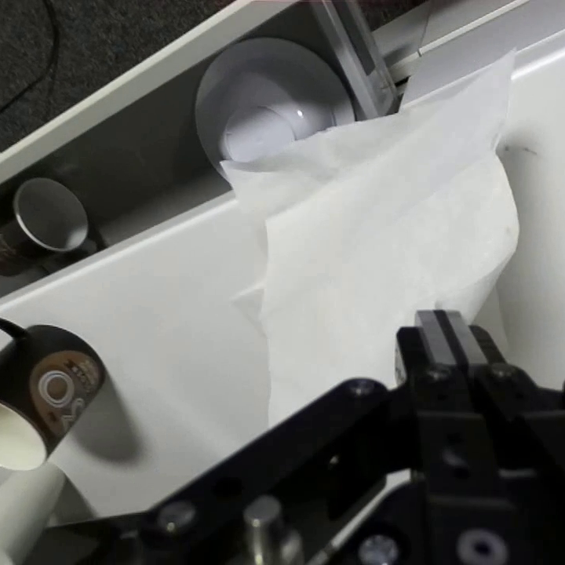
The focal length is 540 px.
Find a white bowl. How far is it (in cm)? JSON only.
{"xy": [272, 95], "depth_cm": 48.6}
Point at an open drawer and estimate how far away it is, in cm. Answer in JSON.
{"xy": [74, 118], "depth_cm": 42.9}
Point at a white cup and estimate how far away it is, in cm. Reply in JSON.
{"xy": [13, 510], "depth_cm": 54.6}
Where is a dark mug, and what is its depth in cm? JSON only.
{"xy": [9, 235], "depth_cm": 58.1}
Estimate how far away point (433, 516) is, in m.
0.076
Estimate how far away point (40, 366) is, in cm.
43.8
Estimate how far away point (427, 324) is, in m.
0.162
